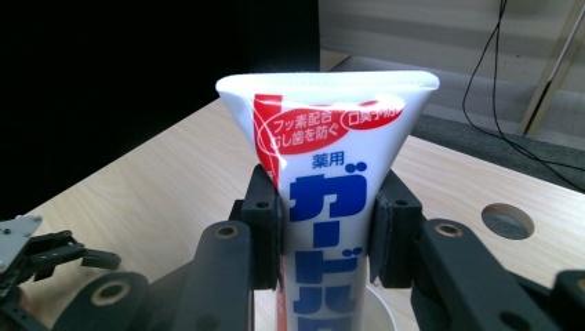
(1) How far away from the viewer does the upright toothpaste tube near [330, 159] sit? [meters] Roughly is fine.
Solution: 0.08
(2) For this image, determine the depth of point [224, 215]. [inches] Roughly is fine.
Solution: 16
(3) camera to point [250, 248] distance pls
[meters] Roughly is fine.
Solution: 0.07
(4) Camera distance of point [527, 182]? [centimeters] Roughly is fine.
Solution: 37
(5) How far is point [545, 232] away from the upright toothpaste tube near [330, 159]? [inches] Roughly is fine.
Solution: 14
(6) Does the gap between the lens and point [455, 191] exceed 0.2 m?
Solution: yes
